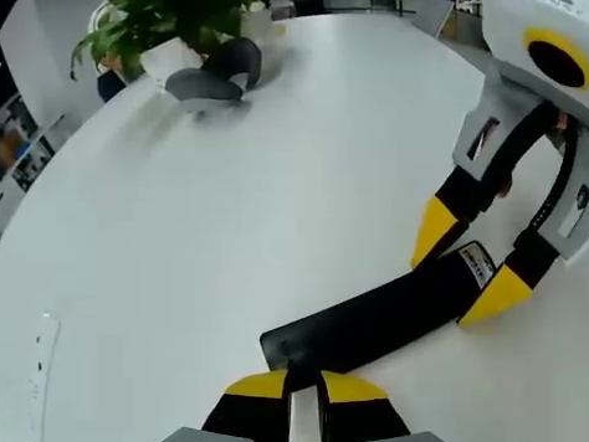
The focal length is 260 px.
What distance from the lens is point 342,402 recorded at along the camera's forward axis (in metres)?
0.07

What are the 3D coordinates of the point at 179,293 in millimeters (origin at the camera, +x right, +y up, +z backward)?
(-86, -52, -176)

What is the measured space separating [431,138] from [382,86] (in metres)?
0.15

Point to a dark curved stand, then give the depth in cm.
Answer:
(214,77), 28.5 cm

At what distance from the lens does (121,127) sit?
1.481ft

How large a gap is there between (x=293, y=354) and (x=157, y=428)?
114 millimetres

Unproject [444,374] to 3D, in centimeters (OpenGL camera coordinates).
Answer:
(8.4, -8.5, -11.2)

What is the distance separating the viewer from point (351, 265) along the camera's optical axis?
0.17 m

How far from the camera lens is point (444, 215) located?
5.10 inches

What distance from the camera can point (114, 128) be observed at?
0.46m

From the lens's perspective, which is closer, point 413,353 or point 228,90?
point 413,353

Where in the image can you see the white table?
[271, 169]

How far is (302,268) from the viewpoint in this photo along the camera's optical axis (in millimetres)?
172

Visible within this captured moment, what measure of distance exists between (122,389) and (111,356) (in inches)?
1.16

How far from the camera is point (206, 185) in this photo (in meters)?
0.25

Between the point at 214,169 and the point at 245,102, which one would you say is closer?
the point at 214,169

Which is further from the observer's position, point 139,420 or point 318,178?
point 318,178

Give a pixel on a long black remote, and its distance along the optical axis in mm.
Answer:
(380, 317), 120 mm

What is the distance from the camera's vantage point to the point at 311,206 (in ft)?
0.68

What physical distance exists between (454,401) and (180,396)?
0.16m

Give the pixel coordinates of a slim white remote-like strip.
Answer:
[39, 380]
